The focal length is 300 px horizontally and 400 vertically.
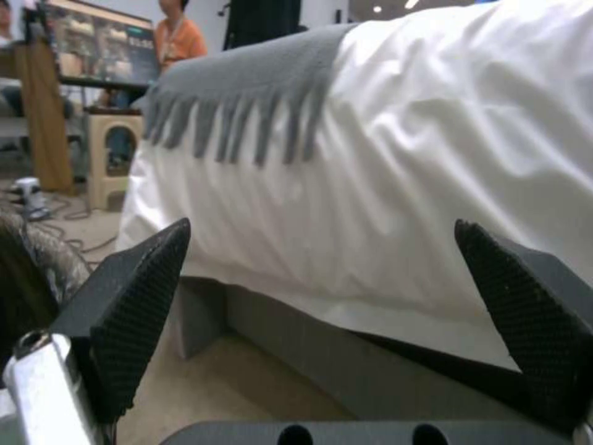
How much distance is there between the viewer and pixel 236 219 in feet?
1.733

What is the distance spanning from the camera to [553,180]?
0.282 m

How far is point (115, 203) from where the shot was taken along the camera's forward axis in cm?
158.5

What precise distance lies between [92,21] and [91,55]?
0.133 metres

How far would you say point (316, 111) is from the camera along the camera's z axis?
42.6 cm

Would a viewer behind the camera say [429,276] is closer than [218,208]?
Yes

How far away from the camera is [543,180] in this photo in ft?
0.939

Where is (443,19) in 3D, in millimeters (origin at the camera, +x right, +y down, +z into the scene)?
(177, -184, 357)

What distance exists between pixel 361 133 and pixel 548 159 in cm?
19.3

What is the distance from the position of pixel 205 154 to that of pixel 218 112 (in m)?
0.063

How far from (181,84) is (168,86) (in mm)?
38

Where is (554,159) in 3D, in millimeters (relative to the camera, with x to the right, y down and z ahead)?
(246, -46, 282)

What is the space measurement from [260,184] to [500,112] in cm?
32.8

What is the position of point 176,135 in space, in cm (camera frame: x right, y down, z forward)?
(-24.2, -13.3, 60.0)

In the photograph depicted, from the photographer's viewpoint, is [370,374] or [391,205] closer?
[391,205]

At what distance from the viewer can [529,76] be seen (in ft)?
0.970

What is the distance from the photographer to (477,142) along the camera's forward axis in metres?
0.315

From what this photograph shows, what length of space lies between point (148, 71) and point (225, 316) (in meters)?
1.422

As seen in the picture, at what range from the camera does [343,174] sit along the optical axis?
0.403 metres

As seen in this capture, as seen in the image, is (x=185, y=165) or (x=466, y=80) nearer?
(x=466, y=80)

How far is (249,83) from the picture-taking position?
50.3cm
